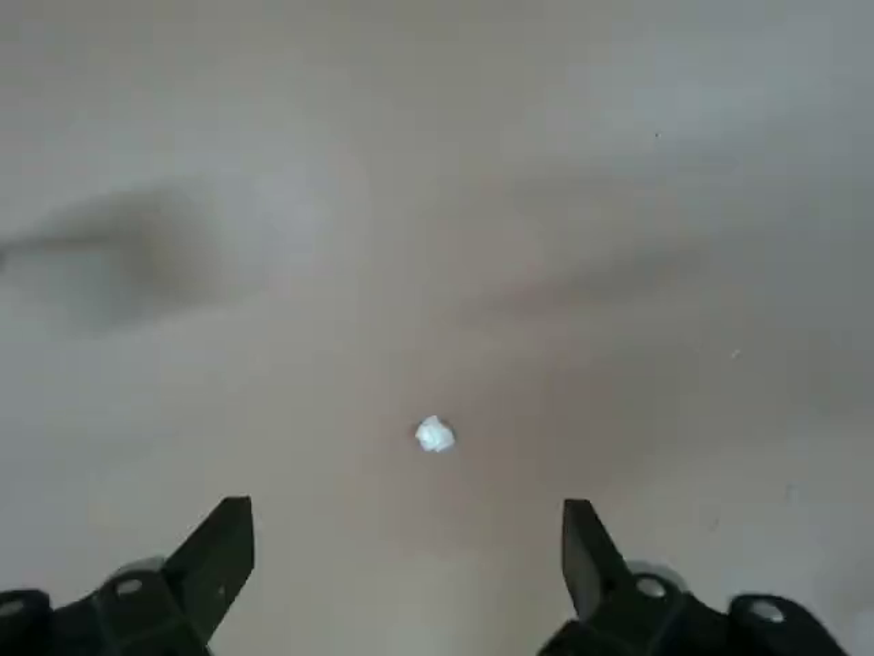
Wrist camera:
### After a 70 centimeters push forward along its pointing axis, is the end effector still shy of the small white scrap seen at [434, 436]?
No

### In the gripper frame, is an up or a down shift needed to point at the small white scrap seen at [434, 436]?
Down

